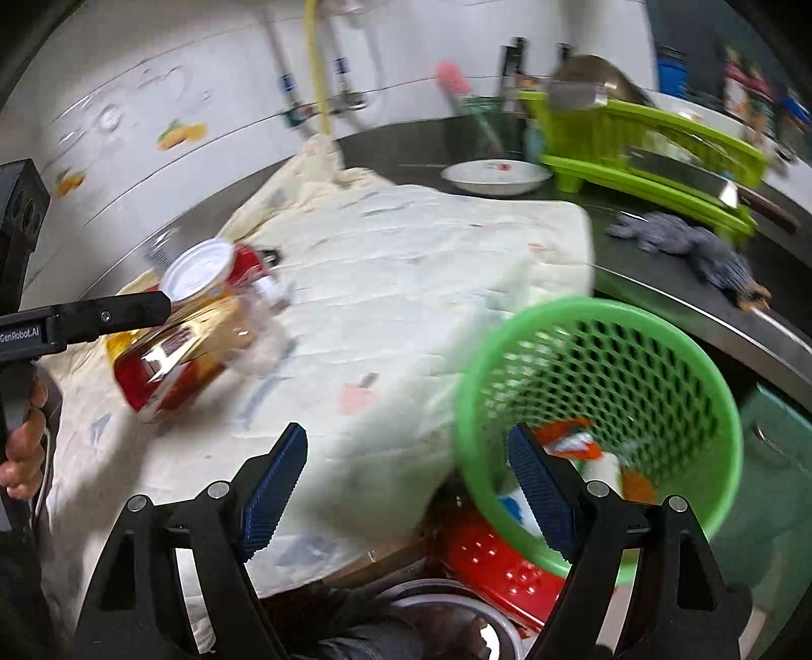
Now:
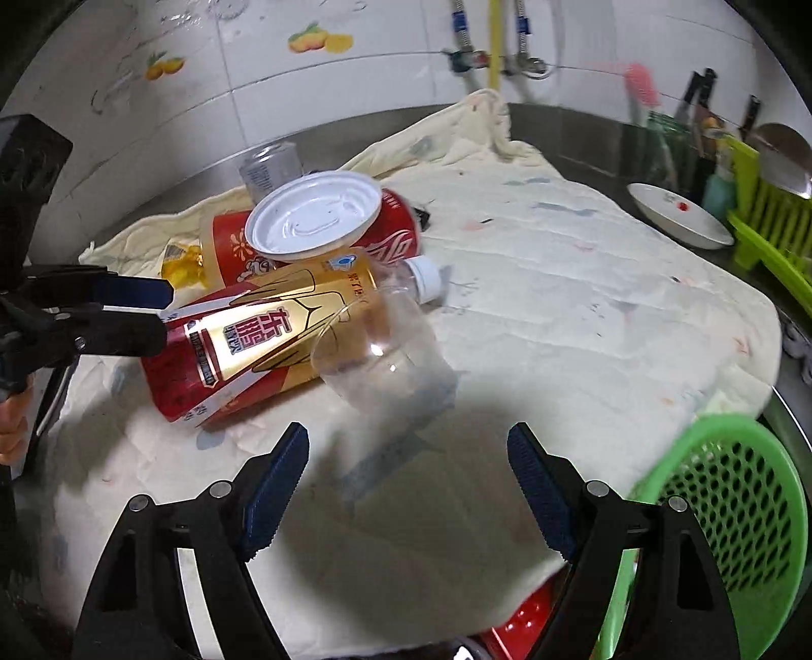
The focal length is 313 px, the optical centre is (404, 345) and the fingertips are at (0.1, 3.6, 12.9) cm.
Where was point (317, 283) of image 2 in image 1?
[203, 307]
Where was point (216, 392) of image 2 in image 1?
[161, 383]
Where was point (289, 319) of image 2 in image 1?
[192, 330]
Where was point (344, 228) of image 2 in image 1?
[213, 275]
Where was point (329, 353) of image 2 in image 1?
[218, 344]
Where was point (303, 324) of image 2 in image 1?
[200, 331]
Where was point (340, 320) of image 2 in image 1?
[218, 323]
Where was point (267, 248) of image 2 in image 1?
[174, 299]
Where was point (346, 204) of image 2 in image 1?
[214, 261]
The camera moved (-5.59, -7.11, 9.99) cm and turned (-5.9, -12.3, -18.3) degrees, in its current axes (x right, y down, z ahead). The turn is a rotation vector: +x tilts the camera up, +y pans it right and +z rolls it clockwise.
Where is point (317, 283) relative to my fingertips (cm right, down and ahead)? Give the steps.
In image 1: (203, 307)
Lens distortion: too large to triangulate
Depth ≈ 15.1 cm
Right of the camera ≈ -4.4 cm
Down from the camera ≈ -3.2 cm
Offset = (right, down, depth) - fingertips = (-4.4, -3.2, 15.1) - (0.1, 3.6, 12.9) = (-4.5, -6.8, 2.2) cm
Is that point where the fingertips would close? no
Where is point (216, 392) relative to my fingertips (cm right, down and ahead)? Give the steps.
In image 1: (161, 383)
Lens distortion: too large to triangulate
Depth ≈ 13.6 cm
Right of the camera ≈ -9.5 cm
Down from the camera ≈ 2.4 cm
Offset = (right, down, depth) - fingertips = (-9.5, 2.4, 13.6) - (0.1, 3.6, 12.9) = (-9.6, -1.2, 0.7) cm
Is that point where the fingertips would close? no
